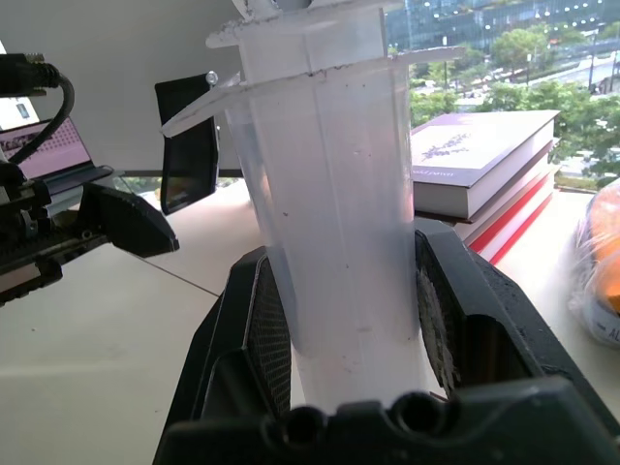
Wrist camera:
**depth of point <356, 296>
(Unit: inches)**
About 3.3 inches

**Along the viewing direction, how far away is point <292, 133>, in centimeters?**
About 6.9 centimeters

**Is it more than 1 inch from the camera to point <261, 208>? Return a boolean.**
True

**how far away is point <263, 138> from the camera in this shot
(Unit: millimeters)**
About 71 millimeters

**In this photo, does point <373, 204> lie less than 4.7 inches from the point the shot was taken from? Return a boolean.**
True

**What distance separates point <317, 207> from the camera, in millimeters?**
About 75 millimeters

